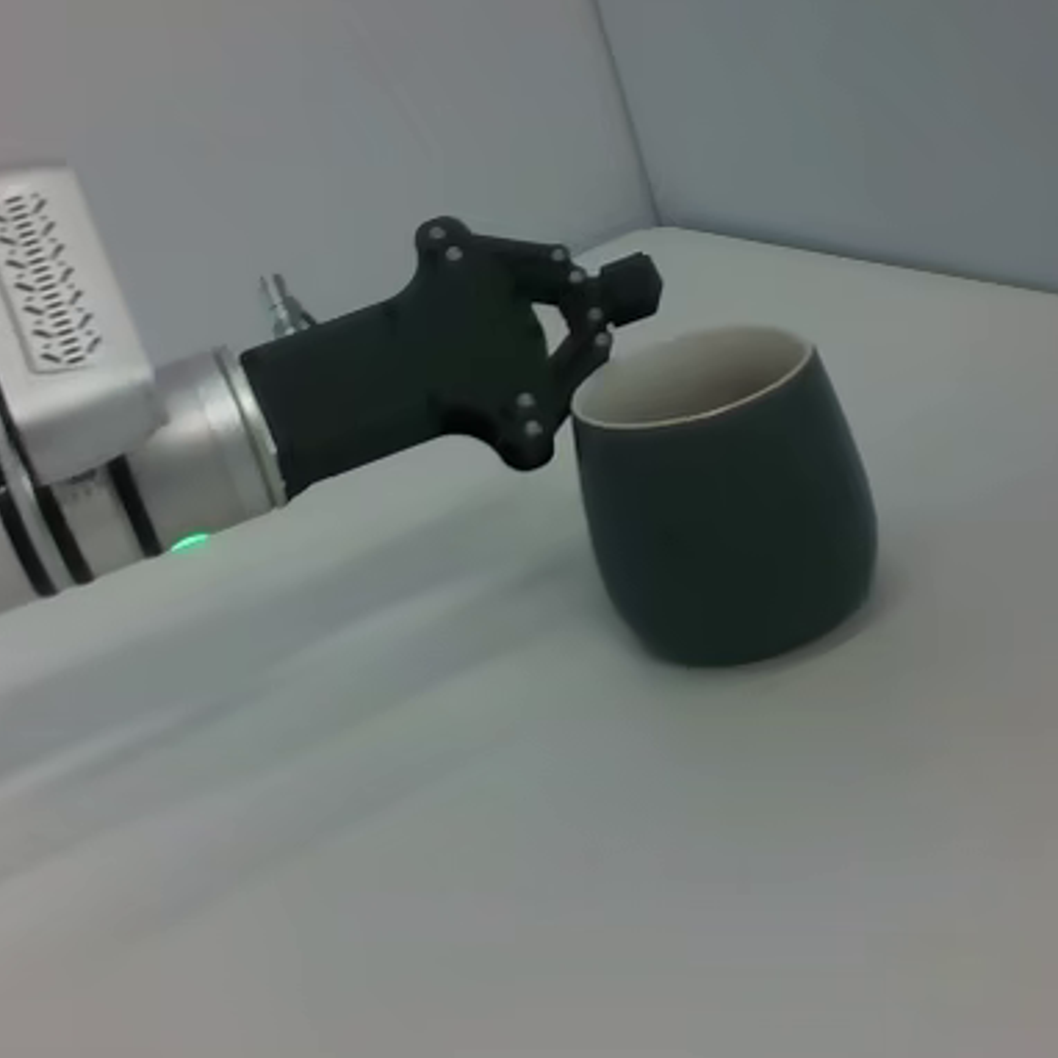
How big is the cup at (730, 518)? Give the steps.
Physical size: about 11.3 cm
Edges: (671, 340), (776, 655)
Size in pixels = sqrt((776 - 671)^2 + (655 - 340)^2) = 332 px
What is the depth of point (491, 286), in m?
0.54
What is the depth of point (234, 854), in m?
0.52
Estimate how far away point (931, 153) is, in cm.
75.0
